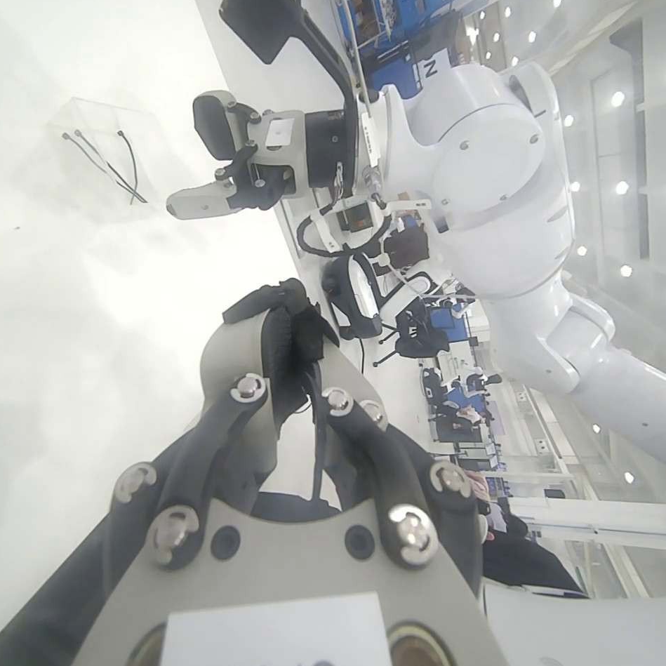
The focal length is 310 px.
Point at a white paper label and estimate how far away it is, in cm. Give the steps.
Location: (325, 645)
Edge pixels: (165, 642), (387, 642)
Size in the image = 387 - 165 = 222 px
True size: about 3.4 cm
Distance = focal length * true size / size in the image = 310 * 3.4 / 222 = 4.7 cm
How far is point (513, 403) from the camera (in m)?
4.983
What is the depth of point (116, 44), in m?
0.364
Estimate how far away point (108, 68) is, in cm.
34.7
